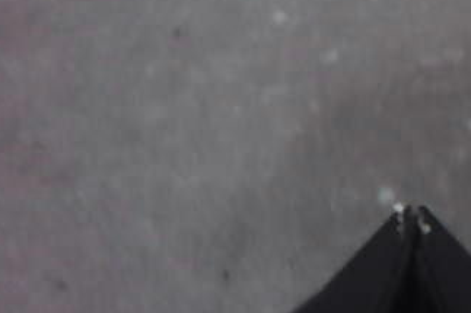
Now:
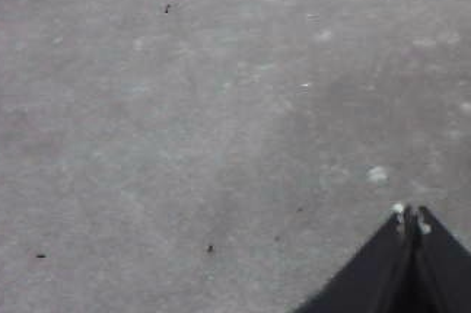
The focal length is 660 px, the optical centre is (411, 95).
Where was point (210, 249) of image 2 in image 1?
[226, 275]
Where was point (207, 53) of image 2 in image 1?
[217, 76]
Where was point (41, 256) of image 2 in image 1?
[62, 287]
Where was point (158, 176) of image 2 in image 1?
[173, 204]
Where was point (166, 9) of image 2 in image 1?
[176, 33]
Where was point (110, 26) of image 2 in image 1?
[121, 52]
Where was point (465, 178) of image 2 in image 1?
out of view
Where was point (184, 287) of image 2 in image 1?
out of view
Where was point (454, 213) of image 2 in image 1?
[461, 234]
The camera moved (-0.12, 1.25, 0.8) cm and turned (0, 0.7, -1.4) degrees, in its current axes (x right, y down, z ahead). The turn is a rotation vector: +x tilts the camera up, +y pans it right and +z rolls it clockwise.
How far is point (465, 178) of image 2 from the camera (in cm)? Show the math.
Same point in image 1: out of view, so can't triangulate
Depth by eye ≈ 32.8 cm
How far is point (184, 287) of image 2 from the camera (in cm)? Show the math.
Same point in image 1: out of view, so can't triangulate
Depth by eye ≈ 27.7 cm
